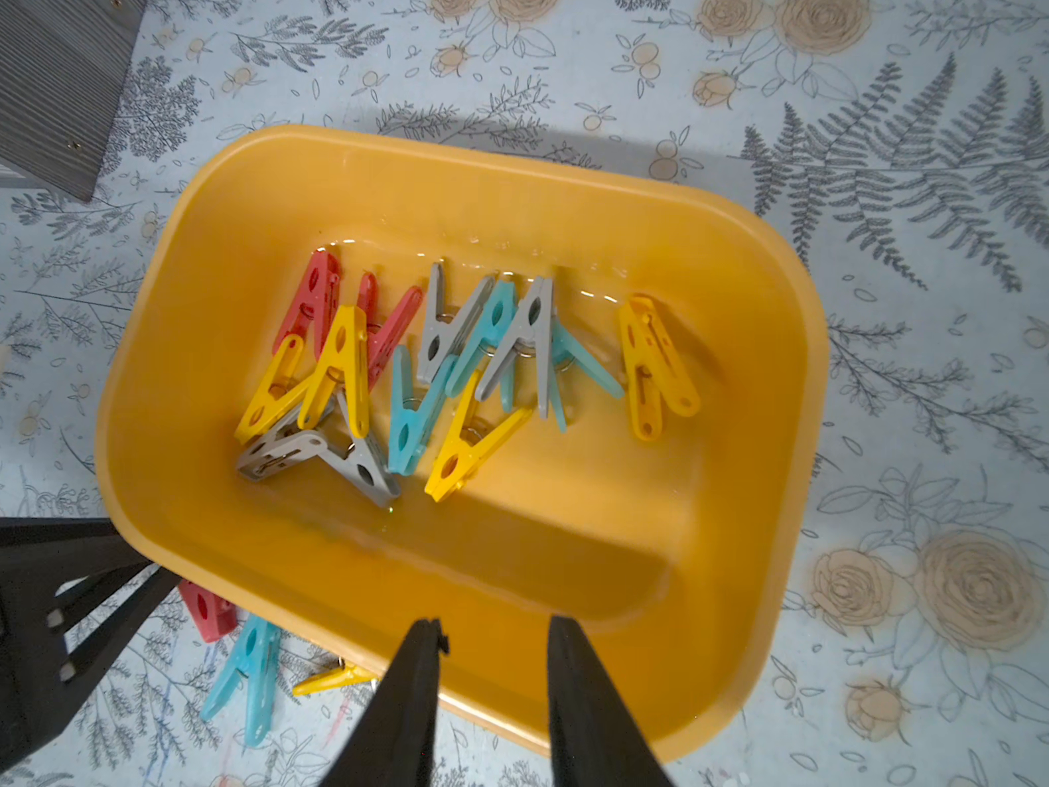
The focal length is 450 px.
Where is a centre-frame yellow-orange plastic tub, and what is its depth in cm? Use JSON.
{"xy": [642, 539], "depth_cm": 18.9}
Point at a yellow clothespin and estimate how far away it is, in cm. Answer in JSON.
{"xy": [660, 381], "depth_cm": 18.1}
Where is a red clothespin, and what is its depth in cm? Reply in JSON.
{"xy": [315, 301], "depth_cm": 22.6}
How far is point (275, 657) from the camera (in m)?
0.21
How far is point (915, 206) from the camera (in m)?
0.19
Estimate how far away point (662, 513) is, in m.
0.19
